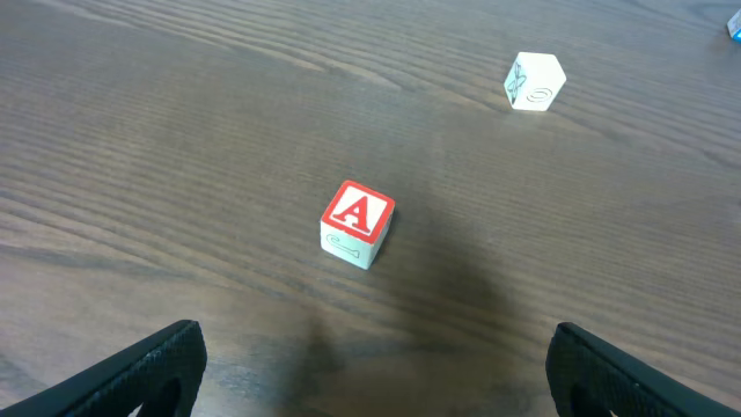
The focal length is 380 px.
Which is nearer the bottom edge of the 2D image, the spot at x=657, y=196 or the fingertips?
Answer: The fingertips.
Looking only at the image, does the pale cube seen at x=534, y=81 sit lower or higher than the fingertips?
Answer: Higher.
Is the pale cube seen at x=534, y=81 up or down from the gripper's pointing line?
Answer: Up.
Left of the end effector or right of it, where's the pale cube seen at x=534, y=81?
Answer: Right.
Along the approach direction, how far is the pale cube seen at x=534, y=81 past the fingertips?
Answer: Approximately 214 millimeters.
